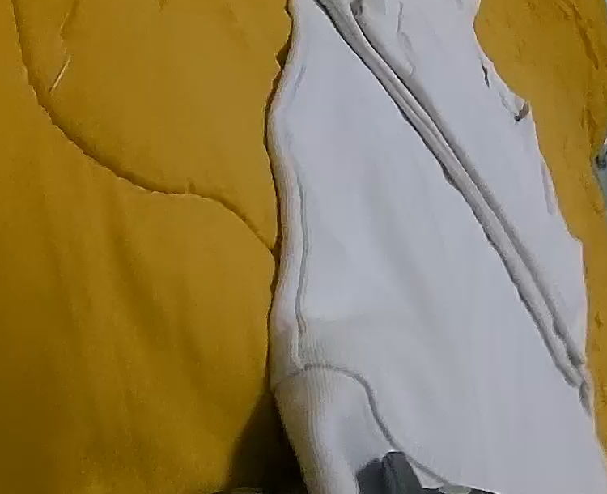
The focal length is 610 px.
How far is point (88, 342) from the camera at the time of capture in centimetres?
12.4

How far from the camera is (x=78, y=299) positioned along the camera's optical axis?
0.124 meters

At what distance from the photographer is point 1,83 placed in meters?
0.113

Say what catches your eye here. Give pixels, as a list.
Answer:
- white garment (411, 203)

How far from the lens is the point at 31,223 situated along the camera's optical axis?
11.5cm

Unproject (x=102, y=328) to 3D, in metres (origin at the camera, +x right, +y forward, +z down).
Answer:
(-0.044, 0.127, 0.017)

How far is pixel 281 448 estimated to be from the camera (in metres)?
0.157

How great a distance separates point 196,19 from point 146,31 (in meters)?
0.032

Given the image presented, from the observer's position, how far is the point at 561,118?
1.109 metres

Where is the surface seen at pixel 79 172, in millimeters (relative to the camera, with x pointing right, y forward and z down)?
(-50, 130, -18)

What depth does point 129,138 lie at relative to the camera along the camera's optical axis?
0.147m

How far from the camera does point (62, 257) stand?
122 mm
